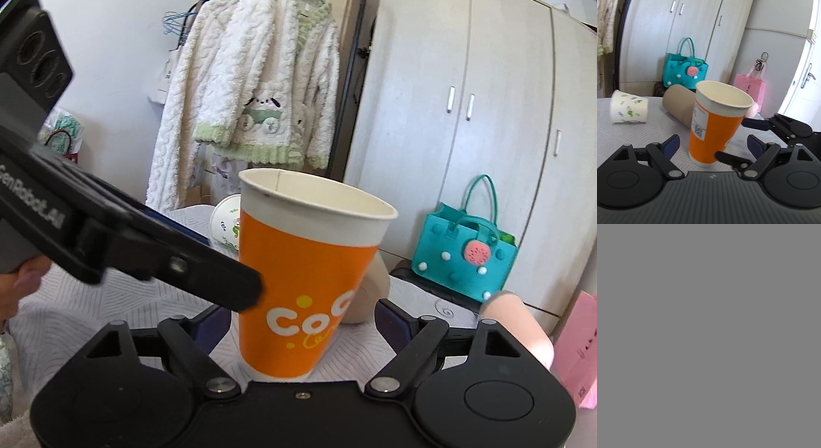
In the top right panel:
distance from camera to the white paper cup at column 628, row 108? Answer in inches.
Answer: 8.7
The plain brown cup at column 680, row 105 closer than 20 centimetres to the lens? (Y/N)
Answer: N
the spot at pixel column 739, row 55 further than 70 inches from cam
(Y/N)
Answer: N
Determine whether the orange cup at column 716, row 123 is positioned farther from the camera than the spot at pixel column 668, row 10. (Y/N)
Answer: N
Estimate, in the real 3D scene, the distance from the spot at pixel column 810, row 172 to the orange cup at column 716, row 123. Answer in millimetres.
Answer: 124
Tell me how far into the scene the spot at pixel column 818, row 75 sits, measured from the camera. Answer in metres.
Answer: 0.856
